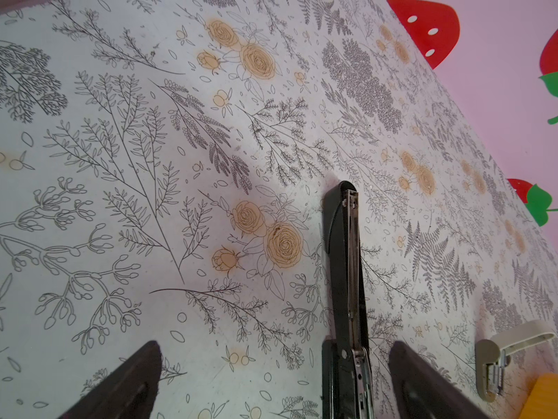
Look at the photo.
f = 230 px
nearer of pixel (302, 86) and pixel (489, 50): Pixel (302, 86).
extra camera distance pixel (466, 225) compared to pixel (186, 17): 15.2 centimetres.
pixel (282, 283) z-depth: 20.3 centimetres.
